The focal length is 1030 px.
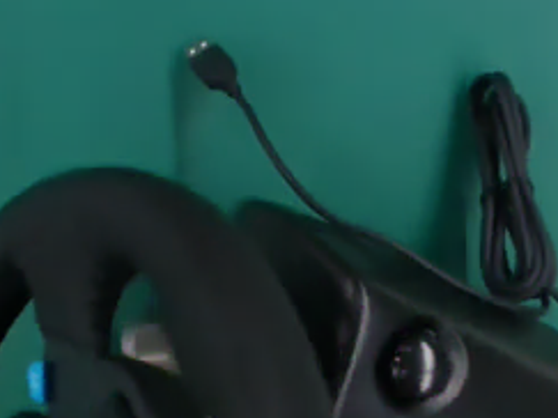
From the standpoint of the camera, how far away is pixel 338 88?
18.81 inches

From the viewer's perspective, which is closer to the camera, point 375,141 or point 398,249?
point 398,249

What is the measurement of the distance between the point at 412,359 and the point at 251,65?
6.65 inches

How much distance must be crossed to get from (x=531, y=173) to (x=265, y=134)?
0.12 meters

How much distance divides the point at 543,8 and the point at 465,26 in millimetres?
36

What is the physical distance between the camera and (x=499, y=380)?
404 millimetres

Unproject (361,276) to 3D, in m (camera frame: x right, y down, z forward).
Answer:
(0.030, 0.024, 0.373)

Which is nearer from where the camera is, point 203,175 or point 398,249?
point 398,249

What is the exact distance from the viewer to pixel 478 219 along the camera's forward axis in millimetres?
481

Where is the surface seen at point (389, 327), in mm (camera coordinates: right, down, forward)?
(40, 43, 373)

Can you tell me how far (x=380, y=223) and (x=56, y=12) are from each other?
0.585 ft

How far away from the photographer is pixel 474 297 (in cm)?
43.8

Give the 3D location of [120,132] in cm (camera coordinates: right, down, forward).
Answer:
(-7.4, -3.6, 48.1)

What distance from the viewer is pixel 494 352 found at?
0.40m

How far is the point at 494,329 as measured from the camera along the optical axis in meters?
0.42

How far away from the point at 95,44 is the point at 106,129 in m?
0.04

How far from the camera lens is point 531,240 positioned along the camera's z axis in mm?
455

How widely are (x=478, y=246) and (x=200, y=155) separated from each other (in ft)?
0.45

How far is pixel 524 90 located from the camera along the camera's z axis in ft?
1.57

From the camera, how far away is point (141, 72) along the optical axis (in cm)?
47.9
